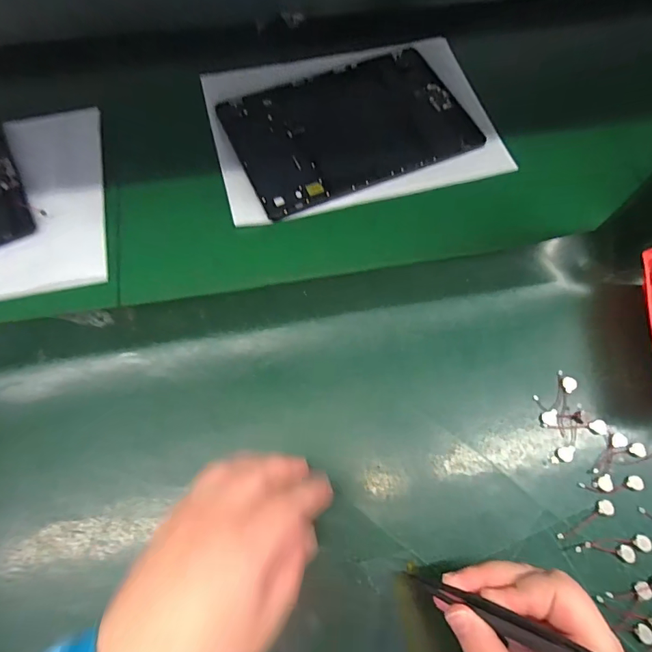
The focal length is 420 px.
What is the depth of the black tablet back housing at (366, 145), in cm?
43.5
